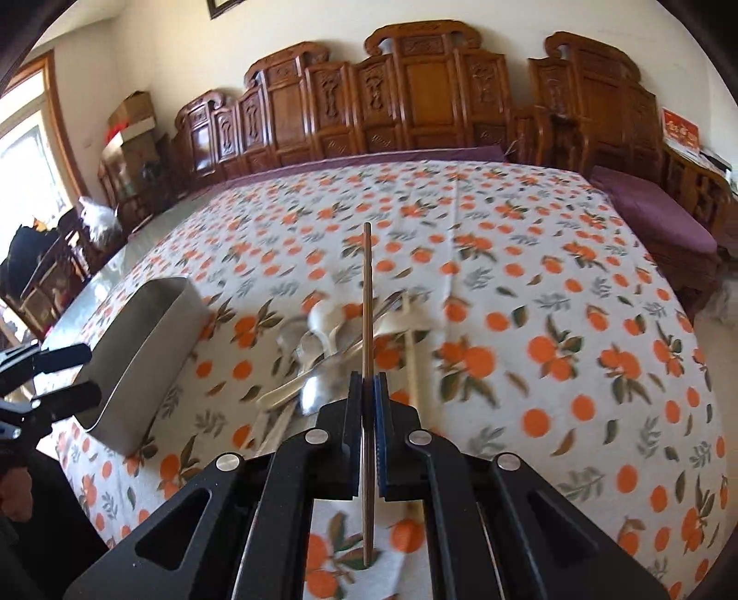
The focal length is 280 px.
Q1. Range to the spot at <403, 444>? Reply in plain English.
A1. The camera sees the spot at <403, 444> at a depth of 7.8 cm.

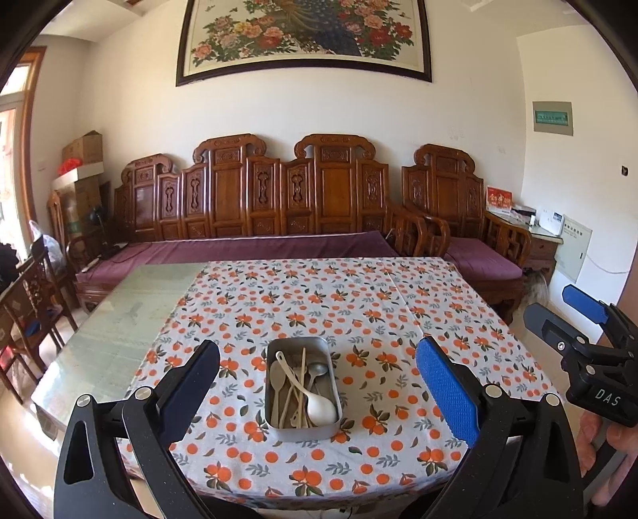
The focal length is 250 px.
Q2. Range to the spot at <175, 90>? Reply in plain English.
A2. The camera sees the spot at <175, 90> at a depth of 117.3 cm.

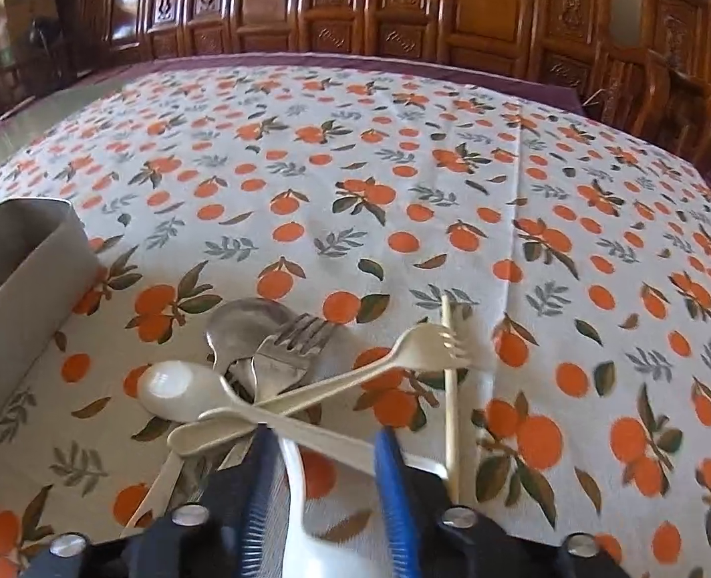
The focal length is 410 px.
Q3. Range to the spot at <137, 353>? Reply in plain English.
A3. The camera sees the spot at <137, 353> at a depth of 20.0 cm.

